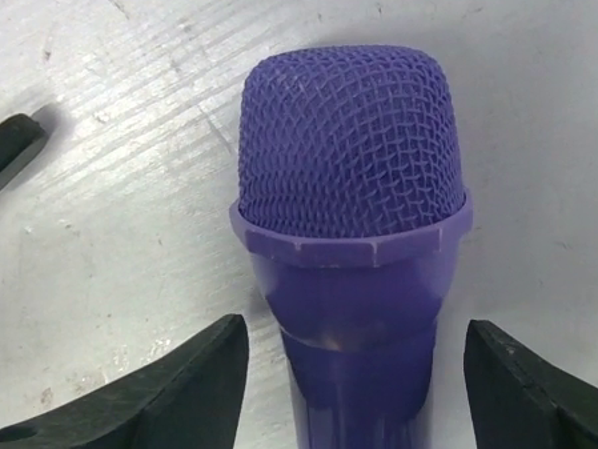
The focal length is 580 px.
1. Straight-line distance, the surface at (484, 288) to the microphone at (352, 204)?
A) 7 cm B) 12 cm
A
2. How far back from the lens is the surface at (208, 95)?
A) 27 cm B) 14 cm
B
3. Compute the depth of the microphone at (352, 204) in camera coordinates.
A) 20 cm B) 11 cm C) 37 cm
B
